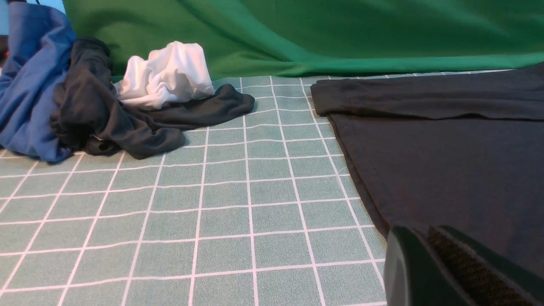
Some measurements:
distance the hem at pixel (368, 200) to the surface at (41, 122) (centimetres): 36.5
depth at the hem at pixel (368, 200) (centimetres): 37.2
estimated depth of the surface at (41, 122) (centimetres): 43.1
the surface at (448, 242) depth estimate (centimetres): 10.0
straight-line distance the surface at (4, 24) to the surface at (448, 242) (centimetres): 70.6
